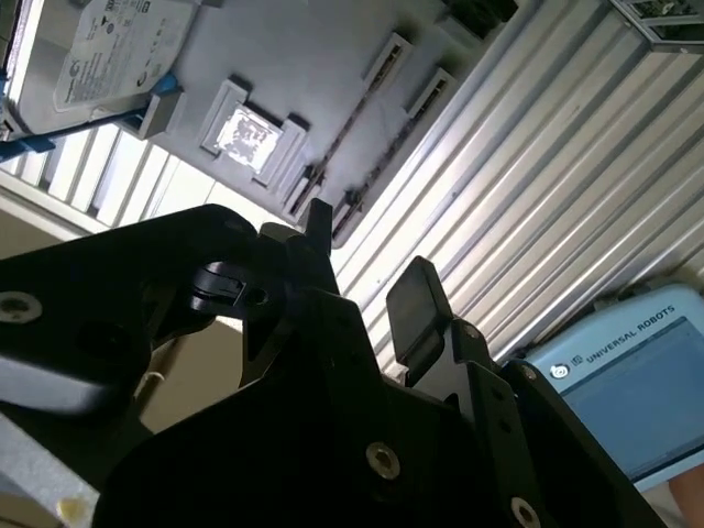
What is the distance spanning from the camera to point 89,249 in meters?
0.08

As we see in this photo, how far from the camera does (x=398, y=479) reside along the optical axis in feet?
0.20

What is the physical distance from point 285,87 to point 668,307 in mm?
345

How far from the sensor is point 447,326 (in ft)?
0.40

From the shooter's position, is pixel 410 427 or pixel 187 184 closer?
pixel 410 427

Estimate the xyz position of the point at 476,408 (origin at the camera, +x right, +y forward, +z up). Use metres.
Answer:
(0.024, 0.084, -0.028)

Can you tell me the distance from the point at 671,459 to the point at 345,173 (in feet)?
1.42

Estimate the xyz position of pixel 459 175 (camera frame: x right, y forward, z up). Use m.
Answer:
(0.083, 0.334, 0.068)

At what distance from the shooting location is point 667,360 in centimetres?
37.4

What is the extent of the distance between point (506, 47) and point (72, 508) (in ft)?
1.07

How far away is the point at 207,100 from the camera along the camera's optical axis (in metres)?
0.30

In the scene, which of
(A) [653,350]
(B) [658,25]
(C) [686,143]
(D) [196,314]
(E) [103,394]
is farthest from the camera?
(A) [653,350]

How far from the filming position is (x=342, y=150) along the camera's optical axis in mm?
319

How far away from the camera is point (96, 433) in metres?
0.06

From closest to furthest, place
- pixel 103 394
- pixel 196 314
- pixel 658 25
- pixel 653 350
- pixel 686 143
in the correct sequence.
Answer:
1. pixel 103 394
2. pixel 196 314
3. pixel 658 25
4. pixel 686 143
5. pixel 653 350

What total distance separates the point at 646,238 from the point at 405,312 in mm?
311

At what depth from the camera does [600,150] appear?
0.32 metres

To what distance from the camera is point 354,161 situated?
0.32 metres

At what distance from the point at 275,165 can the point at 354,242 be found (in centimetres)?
9.2

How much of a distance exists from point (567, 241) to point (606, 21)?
0.16 meters

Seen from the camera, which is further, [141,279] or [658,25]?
[658,25]

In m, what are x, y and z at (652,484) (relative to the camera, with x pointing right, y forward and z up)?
(0.313, 0.447, -0.230)

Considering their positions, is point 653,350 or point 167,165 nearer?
point 167,165
